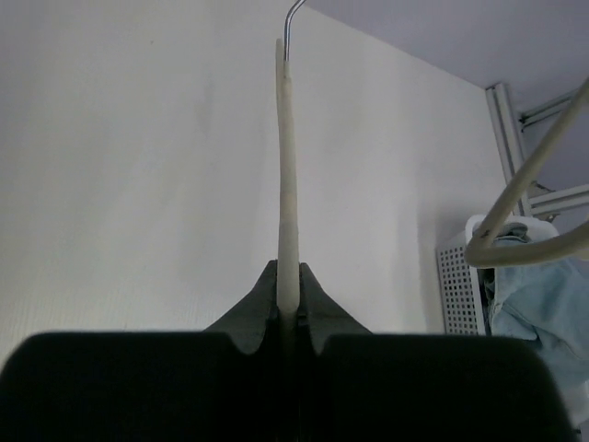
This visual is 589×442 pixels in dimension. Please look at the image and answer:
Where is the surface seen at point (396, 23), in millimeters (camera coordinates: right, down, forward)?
(195, -391, 692)

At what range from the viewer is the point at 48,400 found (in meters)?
0.030

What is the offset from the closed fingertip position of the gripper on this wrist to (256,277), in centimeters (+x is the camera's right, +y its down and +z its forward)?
(-5.4, 5.6, 35.8)

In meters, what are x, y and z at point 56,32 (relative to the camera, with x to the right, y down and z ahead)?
(-0.308, -0.247, 0.457)

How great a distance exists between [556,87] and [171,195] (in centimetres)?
92.2

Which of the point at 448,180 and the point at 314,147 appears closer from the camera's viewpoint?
the point at 314,147

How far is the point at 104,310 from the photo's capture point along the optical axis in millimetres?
416

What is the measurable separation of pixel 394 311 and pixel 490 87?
626 mm

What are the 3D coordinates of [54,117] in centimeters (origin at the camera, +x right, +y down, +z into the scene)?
(-29.6, -13.1, 43.5)

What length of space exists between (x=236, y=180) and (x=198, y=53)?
206 millimetres

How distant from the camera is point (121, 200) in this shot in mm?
450

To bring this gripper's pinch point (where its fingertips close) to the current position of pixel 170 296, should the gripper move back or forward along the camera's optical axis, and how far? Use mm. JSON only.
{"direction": "forward", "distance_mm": 302}

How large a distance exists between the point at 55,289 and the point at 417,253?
55.5 centimetres

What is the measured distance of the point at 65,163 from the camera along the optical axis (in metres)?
0.430

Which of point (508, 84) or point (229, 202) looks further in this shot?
point (508, 84)

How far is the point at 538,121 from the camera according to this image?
0.932m

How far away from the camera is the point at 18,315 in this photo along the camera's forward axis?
380 millimetres

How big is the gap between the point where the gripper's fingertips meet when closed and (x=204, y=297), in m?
0.350

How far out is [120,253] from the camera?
43.6 centimetres

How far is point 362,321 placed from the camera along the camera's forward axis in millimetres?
571

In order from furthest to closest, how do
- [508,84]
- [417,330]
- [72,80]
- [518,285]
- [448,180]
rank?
1. [508,84]
2. [448,180]
3. [417,330]
4. [518,285]
5. [72,80]

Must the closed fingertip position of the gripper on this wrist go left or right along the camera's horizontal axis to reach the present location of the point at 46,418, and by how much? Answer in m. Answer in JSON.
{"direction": "left", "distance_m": 0.019}

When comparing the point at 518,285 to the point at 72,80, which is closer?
the point at 72,80

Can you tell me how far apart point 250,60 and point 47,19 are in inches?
10.86

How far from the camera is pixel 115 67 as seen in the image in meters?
0.481

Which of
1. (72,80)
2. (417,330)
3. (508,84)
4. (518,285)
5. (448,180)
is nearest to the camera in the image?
(72,80)

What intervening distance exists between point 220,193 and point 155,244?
0.113m
